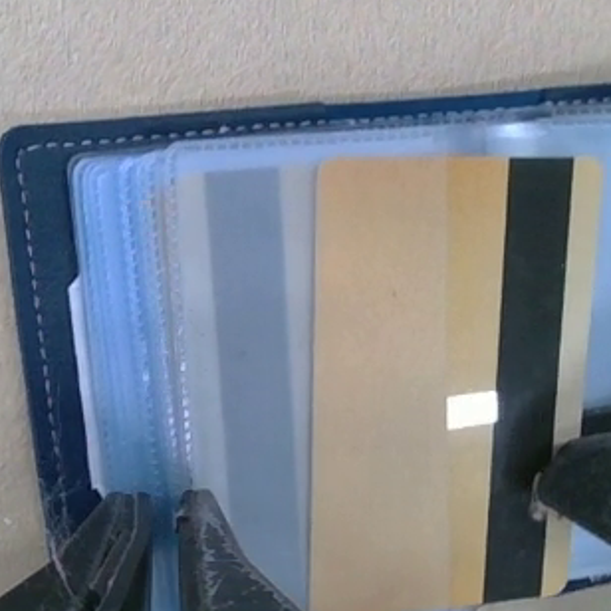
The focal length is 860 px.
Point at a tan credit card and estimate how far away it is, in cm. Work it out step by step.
Position in the image: (455, 258)
Opposite edges: (449, 608), (458, 158)
Span in the image = √((458 − 449)² + (608 − 158)²) = 450 px
True span ≈ 8.5 cm
Distance from the camera = focal length × true span / span in the image = 860 × 8.5 / 450 = 16.2 cm
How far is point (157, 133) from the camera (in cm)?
14.9
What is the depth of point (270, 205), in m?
0.141
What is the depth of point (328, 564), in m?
0.158
